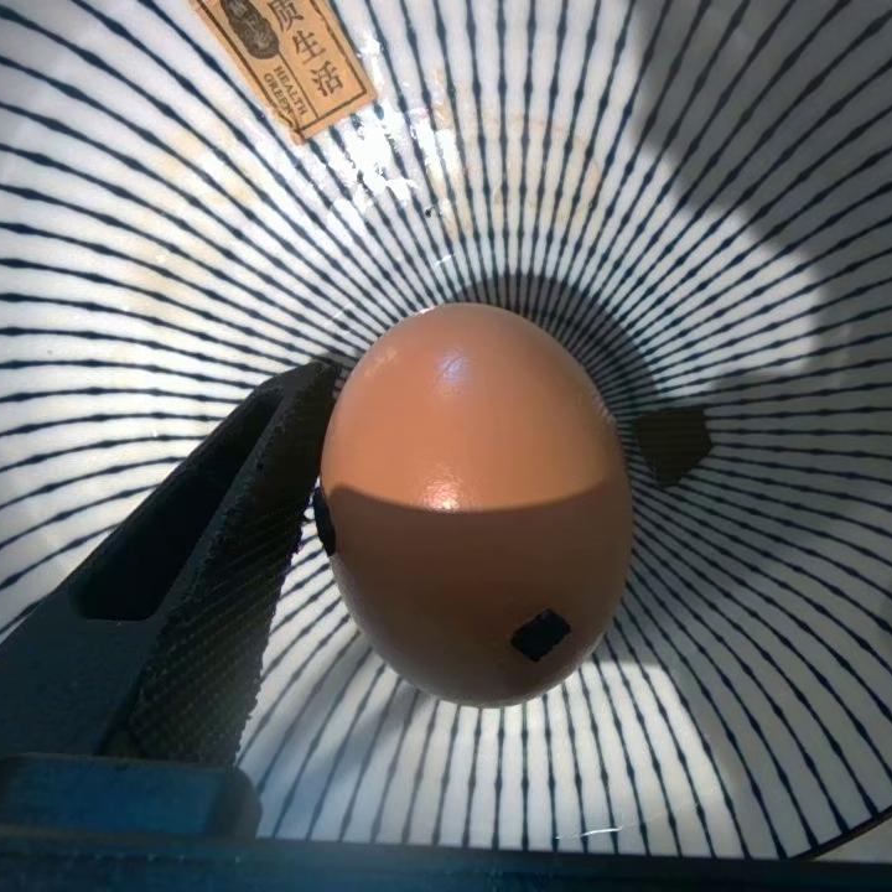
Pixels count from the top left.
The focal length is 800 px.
How far off is the striped bowl from whoever took this picture?
[A] 10 inches [B] 5 inches [C] 2 inches [D] 22 inches

B

Depth to the egg, please.
[A] 6 inches [B] 4 inches

B

how far is it the egg to the striped bowl
[A] 3 inches [B] 2 inches

A

Quick one: is the egg under 3.4 inches wide?
[A] No [B] Yes

B

